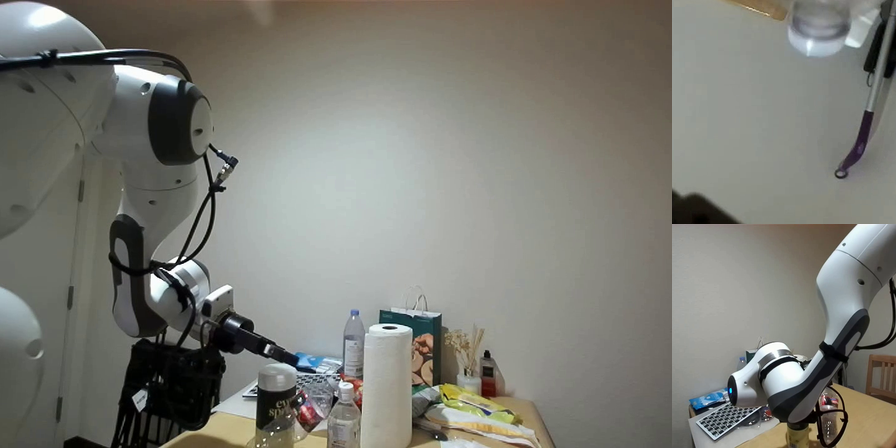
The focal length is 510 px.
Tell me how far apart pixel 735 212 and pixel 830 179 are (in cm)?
30.0

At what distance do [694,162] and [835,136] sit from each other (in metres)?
0.43

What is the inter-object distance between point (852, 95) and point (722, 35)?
1.424ft

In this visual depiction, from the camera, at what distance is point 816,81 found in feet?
4.98

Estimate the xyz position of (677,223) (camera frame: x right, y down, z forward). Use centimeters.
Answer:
(-1.9, 2.0, 9.1)

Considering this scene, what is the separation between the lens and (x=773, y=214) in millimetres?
1521

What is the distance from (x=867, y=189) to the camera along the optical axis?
149.3 centimetres

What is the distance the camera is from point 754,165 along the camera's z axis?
4.880ft

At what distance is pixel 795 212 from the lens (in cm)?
154.0

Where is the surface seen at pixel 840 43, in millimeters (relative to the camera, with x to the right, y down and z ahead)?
(28, -36, 269)

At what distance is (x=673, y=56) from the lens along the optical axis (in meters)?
1.37

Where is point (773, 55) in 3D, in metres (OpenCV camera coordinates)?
(-0.032, -0.164, 1.466)

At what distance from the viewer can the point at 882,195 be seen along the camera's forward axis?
4.736 ft

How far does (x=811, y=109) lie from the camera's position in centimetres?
152.4

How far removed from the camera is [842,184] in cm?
157.0

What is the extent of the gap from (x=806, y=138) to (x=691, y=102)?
363mm
